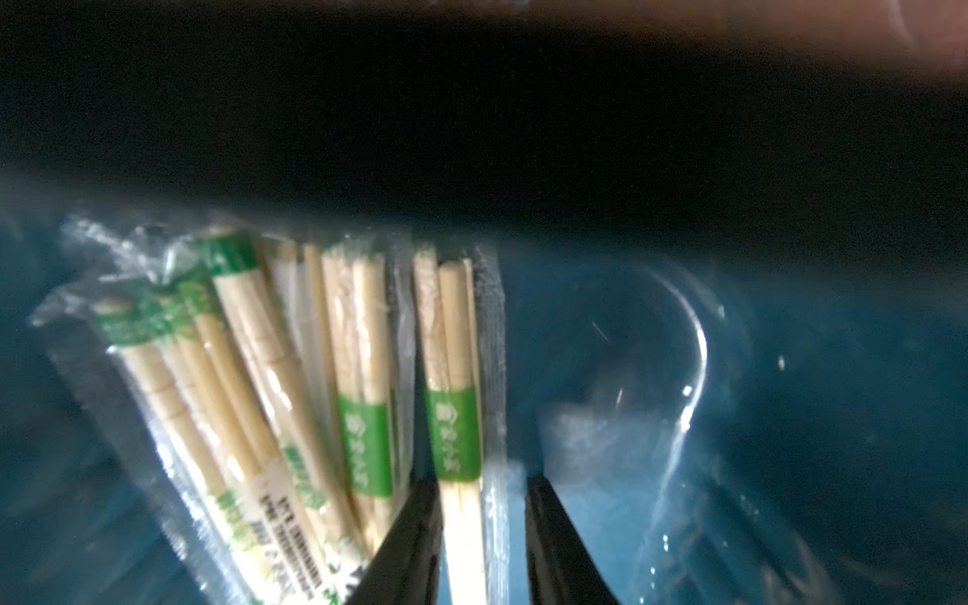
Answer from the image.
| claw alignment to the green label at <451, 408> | Left 0.01 m, up 0.03 m |
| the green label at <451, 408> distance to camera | 0.08 m |
